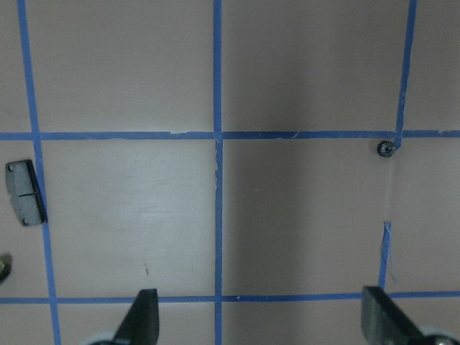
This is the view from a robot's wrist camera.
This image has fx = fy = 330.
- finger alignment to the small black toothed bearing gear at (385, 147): 189 mm to the right and 60 mm up
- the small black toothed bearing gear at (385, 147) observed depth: 442 mm
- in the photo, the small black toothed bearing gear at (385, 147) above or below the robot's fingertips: above
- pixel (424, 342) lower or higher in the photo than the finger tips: lower
